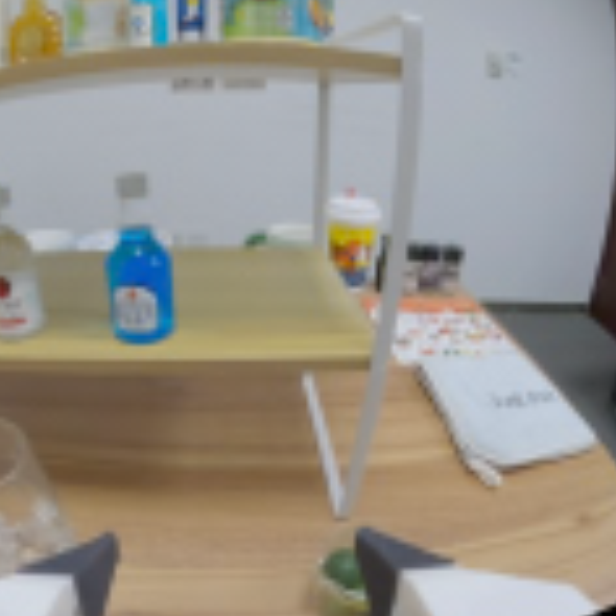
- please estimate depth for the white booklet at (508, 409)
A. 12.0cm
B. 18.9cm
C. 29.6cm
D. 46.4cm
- D
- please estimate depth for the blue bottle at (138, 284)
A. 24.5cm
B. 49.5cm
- A
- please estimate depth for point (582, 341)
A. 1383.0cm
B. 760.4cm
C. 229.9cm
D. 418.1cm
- C
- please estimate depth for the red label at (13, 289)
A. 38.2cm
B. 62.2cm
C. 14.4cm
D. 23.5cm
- D
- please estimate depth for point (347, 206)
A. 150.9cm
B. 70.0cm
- B
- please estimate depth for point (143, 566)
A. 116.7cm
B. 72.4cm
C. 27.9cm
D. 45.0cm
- C
